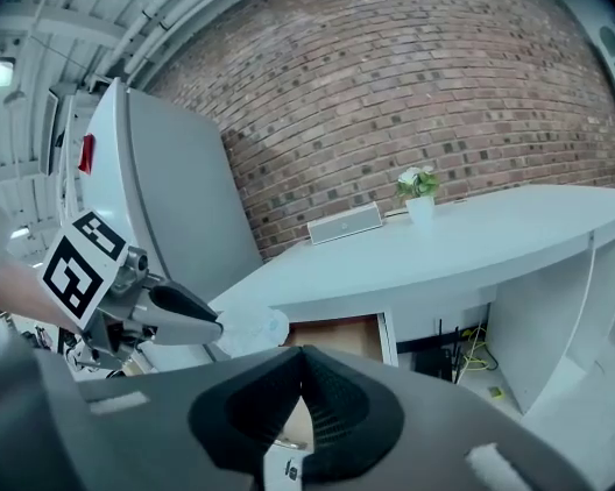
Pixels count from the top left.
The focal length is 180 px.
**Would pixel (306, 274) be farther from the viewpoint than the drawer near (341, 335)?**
no

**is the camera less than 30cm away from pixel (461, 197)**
no

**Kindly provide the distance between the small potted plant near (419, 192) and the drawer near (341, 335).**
roughly 41.5cm

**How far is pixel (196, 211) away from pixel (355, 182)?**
roughly 64.4cm

